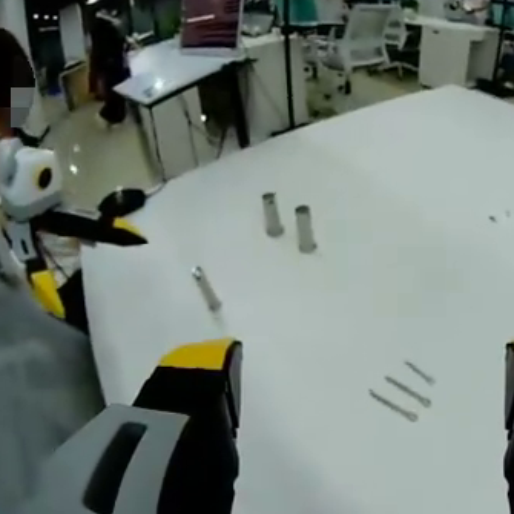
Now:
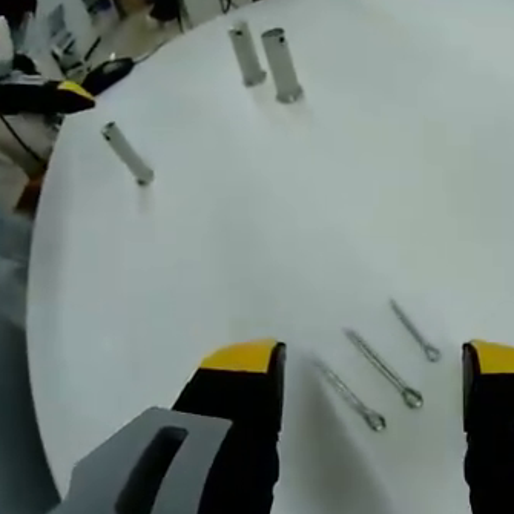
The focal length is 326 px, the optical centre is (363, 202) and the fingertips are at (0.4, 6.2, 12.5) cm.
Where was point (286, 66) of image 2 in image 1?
[307, 229]
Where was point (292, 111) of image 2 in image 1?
[312, 259]
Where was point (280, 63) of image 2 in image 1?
[303, 227]
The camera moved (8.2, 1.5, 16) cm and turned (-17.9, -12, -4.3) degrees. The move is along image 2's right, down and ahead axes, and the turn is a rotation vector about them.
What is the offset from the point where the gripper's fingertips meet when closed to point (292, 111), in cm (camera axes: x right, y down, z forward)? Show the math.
In image 1: (312, 259)
Lens distortion: small
With the camera's turn undone = (312, 259) rotated by (17.9, 12, 4.3) degrees = (381, 155)
Shift in x = 381 - 292 = 89 px
Pixels from centre = 381 - 363 = 18 px
Depth = (focal length * move right - pixels from centre * move ahead) / shift = (326 * 8.2 - 18 * 16) / 89 = (2673.2 - 288) / 89 = 2385.2 / 89 = 26.8 cm
Right of the camera ≈ -6.1 cm
Down from the camera ≈ -7.9 cm
From the fingertips = (right, down, depth) - fingertips = (-6.1, -7.9, 26.8) - (0.4, 6.2, 12.5) = (-6.5, -14.1, 14.3) cm
Between the fingers? no
